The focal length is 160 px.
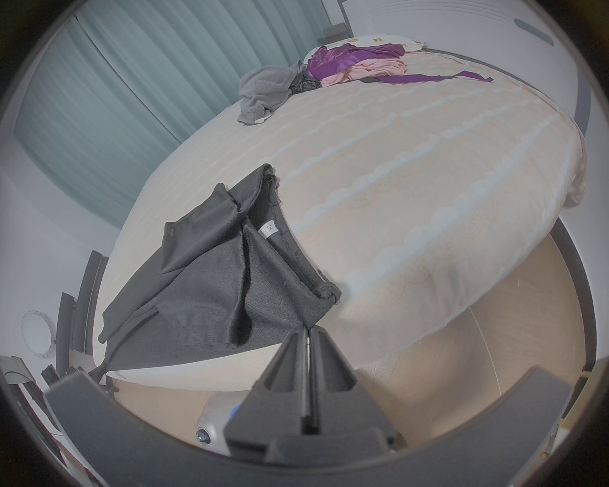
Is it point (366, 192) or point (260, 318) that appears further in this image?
point (366, 192)

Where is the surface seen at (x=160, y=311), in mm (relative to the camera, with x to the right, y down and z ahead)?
(-177, 84, 153)

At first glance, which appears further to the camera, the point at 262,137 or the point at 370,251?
the point at 262,137

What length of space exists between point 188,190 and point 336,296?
39.8 cm

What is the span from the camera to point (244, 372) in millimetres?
115

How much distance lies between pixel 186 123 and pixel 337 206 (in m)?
1.75

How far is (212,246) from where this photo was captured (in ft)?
0.55

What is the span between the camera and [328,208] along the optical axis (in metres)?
0.15

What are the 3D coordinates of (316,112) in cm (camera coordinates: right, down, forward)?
(2.3, -25.8, 26.9)

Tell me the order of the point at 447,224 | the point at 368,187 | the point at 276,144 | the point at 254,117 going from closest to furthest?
the point at 447,224
the point at 368,187
the point at 276,144
the point at 254,117

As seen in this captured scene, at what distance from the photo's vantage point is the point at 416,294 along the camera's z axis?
0.10 meters

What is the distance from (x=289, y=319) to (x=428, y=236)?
0.380ft

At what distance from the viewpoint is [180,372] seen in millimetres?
129

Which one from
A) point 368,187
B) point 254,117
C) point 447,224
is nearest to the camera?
point 447,224

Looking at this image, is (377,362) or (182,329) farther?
(182,329)

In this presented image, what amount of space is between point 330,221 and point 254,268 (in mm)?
78

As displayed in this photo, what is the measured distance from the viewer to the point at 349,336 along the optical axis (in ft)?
0.33

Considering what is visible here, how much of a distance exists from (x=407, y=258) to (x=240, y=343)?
0.14 m

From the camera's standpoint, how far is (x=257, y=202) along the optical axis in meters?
0.18

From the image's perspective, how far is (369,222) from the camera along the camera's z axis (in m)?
0.13

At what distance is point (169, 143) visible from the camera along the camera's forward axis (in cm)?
111.2

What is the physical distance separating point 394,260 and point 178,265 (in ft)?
0.80

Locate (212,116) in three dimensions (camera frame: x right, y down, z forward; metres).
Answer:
(-0.810, -1.127, 1.112)
